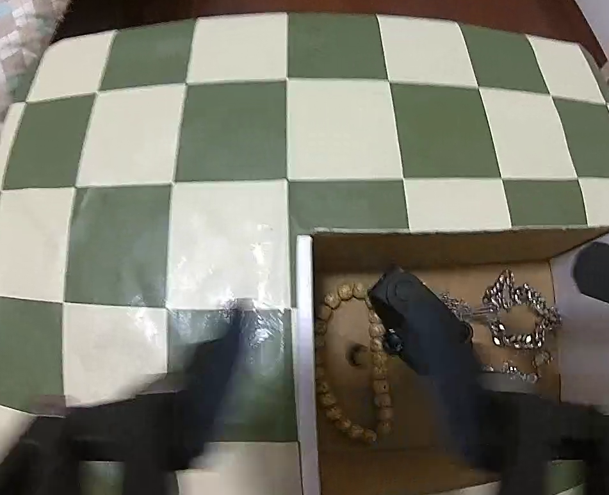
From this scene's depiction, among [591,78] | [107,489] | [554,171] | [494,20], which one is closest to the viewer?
[107,489]

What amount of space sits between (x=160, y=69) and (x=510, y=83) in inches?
11.08

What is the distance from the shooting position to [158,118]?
0.252m

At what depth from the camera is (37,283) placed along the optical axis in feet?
0.727

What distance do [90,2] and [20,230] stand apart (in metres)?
0.961

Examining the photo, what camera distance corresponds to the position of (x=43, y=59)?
26.4cm

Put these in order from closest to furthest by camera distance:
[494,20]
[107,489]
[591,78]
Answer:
1. [107,489]
2. [591,78]
3. [494,20]

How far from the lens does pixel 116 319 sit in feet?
0.722

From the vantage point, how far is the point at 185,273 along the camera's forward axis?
229 millimetres

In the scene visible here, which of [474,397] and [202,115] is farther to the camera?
[202,115]

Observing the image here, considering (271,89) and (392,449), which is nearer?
(392,449)

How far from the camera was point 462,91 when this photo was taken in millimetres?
266

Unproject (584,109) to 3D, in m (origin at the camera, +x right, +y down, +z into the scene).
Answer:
(0.251, -0.118, 0.270)

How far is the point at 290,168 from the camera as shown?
0.807ft

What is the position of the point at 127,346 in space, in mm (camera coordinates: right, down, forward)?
(-107, 62, 216)

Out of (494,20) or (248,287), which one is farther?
(494,20)

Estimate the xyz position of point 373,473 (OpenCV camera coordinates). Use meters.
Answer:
(0.032, 0.115, 0.172)

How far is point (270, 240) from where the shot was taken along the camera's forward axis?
0.772ft

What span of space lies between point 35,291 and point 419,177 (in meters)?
0.271

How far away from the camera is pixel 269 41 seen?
0.271 m

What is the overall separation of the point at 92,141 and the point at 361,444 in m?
0.266

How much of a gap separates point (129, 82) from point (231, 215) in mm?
138

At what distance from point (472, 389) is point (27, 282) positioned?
10.56 inches
